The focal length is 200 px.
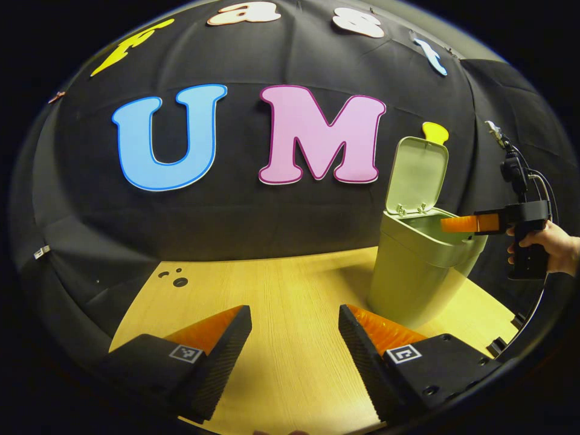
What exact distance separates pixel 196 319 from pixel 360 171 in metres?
0.607

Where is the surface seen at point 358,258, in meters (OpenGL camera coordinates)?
(0.246, -0.168, -0.649)

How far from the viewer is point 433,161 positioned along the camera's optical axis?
1.114 feet

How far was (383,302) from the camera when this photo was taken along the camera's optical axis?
37.9 centimetres

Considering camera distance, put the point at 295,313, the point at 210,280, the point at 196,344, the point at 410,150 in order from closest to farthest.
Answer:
1. the point at 196,344
2. the point at 410,150
3. the point at 295,313
4. the point at 210,280

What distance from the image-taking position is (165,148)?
0.353 metres

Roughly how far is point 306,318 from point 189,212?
16.74 inches

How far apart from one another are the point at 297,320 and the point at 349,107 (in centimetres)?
60.1

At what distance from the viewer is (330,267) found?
0.608 m

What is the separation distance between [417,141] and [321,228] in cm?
39.0

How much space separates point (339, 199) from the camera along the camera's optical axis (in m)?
0.532

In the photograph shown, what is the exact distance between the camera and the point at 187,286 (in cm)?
49.5

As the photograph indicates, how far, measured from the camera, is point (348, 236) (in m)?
0.626

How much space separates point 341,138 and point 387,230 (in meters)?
0.271

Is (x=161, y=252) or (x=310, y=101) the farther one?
(x=161, y=252)

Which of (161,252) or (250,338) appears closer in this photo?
(250,338)

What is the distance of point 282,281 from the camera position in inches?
21.47

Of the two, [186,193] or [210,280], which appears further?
[210,280]

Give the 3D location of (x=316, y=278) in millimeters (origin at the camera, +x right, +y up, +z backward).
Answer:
(79, -208, -555)

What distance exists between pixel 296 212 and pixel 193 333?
18.37 inches

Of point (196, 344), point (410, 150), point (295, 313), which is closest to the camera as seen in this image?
point (196, 344)

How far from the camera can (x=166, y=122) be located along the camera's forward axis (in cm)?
32.5

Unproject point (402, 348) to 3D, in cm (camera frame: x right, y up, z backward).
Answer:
(5.5, -7.3, -6.2)
